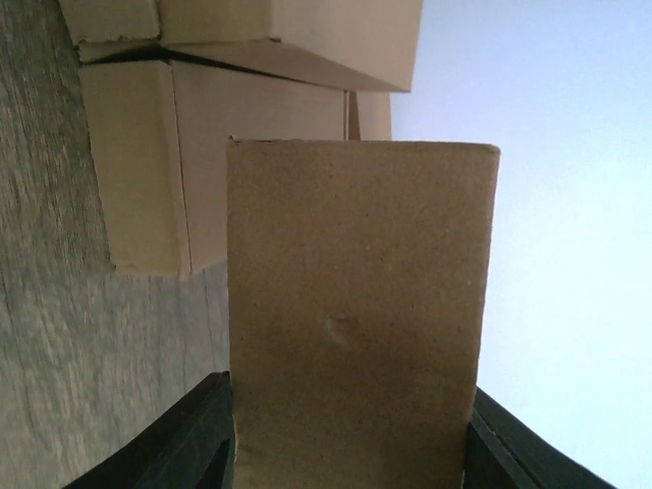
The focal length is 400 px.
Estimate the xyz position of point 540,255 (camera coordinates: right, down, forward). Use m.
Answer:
(0.221, 0.008, 0.416)

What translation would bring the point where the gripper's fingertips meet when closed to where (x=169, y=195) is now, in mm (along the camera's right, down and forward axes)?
(-69, -57, 74)

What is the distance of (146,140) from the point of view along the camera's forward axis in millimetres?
165

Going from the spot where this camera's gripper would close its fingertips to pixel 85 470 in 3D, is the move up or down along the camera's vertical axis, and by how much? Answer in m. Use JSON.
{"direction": "down", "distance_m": 0.080}

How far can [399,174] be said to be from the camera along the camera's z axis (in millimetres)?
71

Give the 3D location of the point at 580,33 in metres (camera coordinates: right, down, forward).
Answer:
(0.221, -0.190, 0.348)

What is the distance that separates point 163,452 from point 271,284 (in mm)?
34

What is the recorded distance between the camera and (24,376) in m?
0.171

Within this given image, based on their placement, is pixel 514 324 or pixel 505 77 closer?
pixel 505 77

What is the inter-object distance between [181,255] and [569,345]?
1.397 ft

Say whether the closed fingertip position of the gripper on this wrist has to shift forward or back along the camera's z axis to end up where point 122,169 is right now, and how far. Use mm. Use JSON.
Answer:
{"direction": "forward", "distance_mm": 81}

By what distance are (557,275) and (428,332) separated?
40.5 centimetres

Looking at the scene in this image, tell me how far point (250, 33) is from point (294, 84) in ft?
0.357

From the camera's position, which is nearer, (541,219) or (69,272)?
(69,272)

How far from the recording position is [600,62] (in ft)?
1.143

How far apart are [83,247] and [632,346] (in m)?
0.488

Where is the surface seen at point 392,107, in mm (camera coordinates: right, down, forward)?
(68, -153, 435)

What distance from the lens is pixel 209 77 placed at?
6.90 inches

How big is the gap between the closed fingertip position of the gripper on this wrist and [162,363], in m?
0.183

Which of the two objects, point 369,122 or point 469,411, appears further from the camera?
point 369,122

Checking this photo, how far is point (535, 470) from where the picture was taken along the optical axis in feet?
0.177

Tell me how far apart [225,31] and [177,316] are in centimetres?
17.3

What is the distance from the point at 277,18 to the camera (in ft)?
0.426

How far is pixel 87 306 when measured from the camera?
0.633 ft

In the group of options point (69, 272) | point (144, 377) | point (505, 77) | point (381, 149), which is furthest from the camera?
point (505, 77)

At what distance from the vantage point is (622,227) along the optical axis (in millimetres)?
377

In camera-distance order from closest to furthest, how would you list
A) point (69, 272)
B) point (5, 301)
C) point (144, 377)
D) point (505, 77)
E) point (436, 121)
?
1. point (5, 301)
2. point (69, 272)
3. point (144, 377)
4. point (505, 77)
5. point (436, 121)
